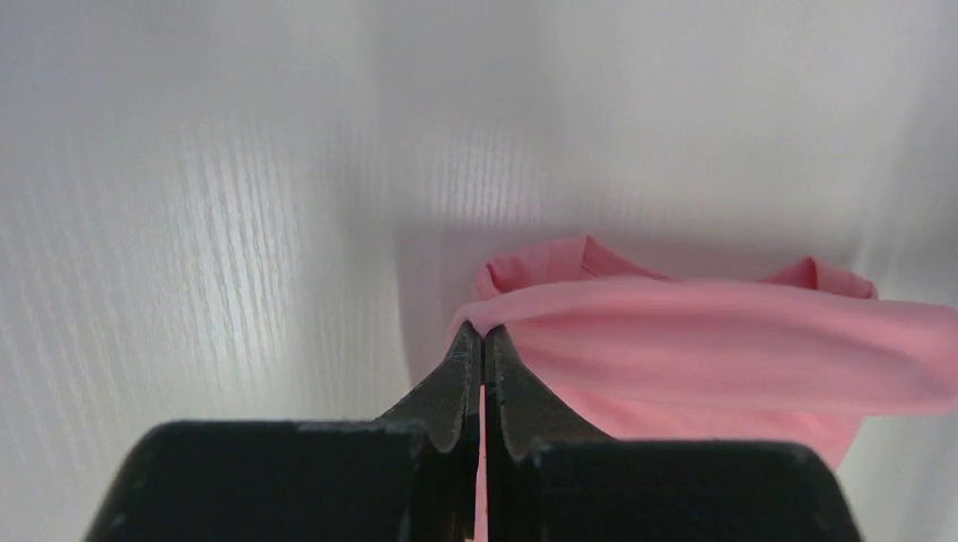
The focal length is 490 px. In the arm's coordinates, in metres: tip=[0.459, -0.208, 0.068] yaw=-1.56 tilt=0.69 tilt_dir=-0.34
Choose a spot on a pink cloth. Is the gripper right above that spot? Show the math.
Pink cloth: pixel (776, 356)
Spot straight below the gripper: (448, 287)
Error right in the picture ≈ 0.125 m
Error up in the picture ≈ -0.023 m
Picture right, in the arm's axes = (cos(yaw), sin(yaw)) = (cos(-1.56), sin(-1.56)) = (0.011, -1.000)
Picture up, in the arm's axes = (-sin(yaw), cos(yaw)) = (1.000, 0.011)
Move = error right × picture right + error up × picture up = 0.125 × (0.011, -1.000) + (-0.023) × (1.000, 0.011) = (-0.022, -0.125) m
Target = tip + move = (0.459, -0.208) + (-0.022, -0.125) = (0.437, -0.333) m
Length of the move = √((-0.022)² + (-0.125)²) = 0.127 m
Lined up (within 0.02 m)? 0.127 ≥ 0.02, so no
